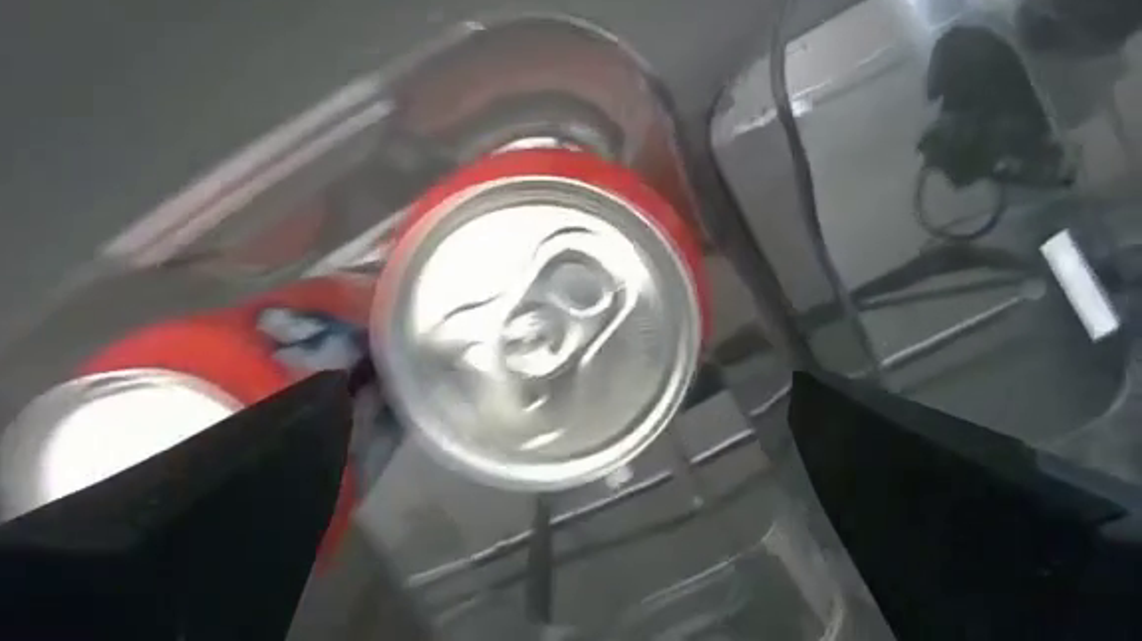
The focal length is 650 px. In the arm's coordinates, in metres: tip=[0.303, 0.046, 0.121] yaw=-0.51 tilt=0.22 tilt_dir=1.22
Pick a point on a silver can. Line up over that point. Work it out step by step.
Silver can: at (535, 326)
Where the gripper would land: (571, 402)
Gap right in the picture ≈ -0.006 m
Gap up in the picture ≈ 0.014 m
Picture right, in the arm's axes = (cos(yaw), sin(yaw)) = (cos(-0.51), sin(-0.51)) = (0.873, -0.488)
Picture up, in the arm's axes = (-sin(yaw), cos(yaw)) = (0.488, 0.873)
Move = gap right * picture right + gap up * picture up = -0.006 * (0.873, -0.488) + 0.014 * (0.488, 0.873) = (0.002, 0.015) m
New position = tip + move = (0.303, 0.046) + (0.002, 0.015) = (0.305, 0.061) m
Distance to move = sqrt(0.002^2 + 0.015^2) = 0.015 m
Lined up before the move (within 0.02 m)? 0.015 < 0.02, so yes
